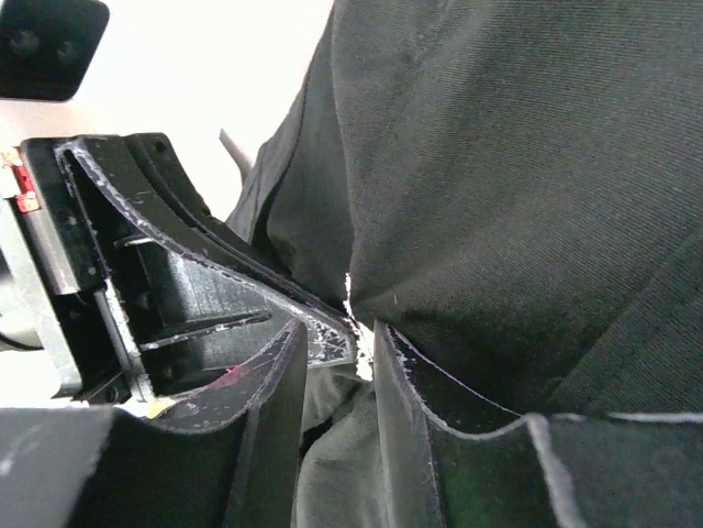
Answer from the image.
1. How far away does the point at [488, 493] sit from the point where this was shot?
4.5 cm.
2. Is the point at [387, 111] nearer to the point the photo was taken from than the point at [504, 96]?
No.
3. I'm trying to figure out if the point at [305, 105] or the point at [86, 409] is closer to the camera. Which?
The point at [86, 409].
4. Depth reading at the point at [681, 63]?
6.8 cm.
